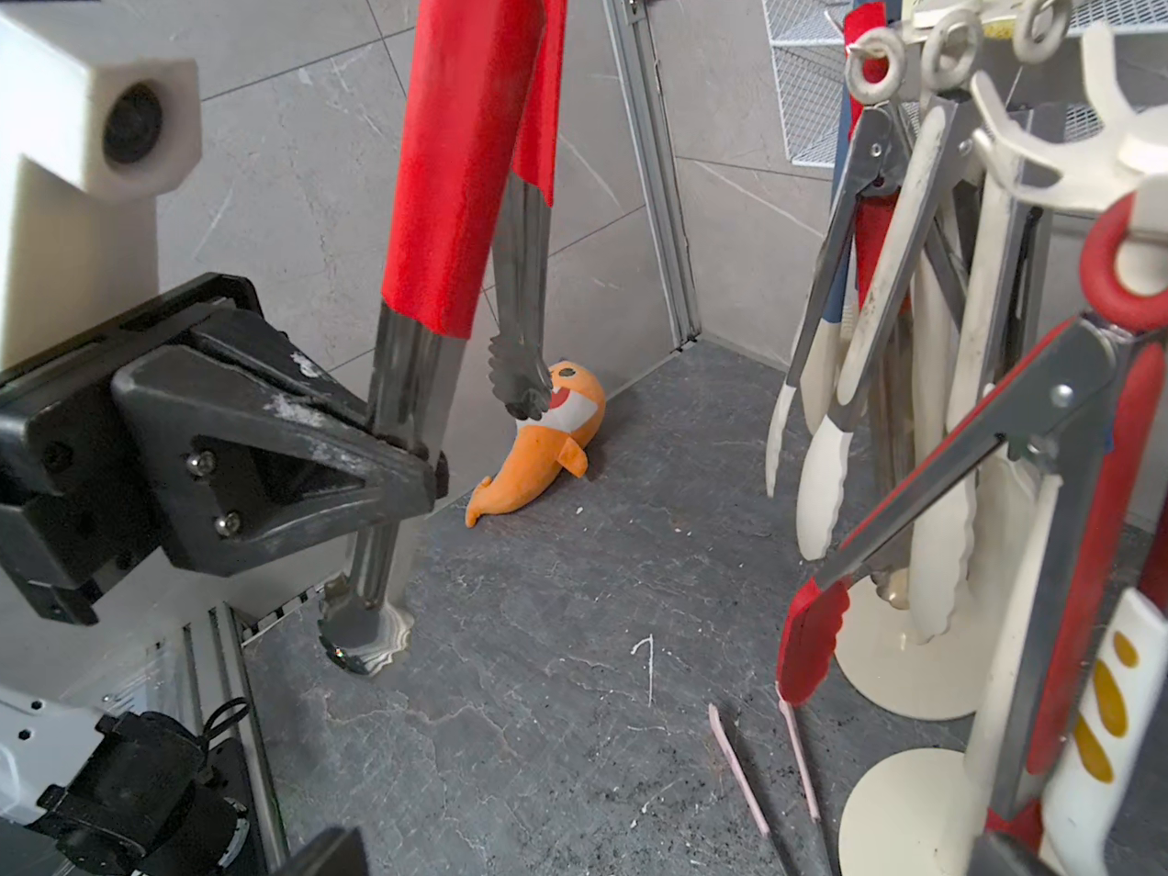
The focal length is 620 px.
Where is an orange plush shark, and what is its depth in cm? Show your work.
Location: (555, 436)
Edge pixels: (511, 511), (595, 378)
Apparent size = √((595 - 511)² + (511 - 378)²) = 157 px
Physical size ≈ 18.0 cm
Depth = focal length × physical size / apparent size = 620 × 18.0 / 157 = 71.1 cm
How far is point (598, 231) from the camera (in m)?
0.828
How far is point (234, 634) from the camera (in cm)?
69.9
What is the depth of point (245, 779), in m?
0.552
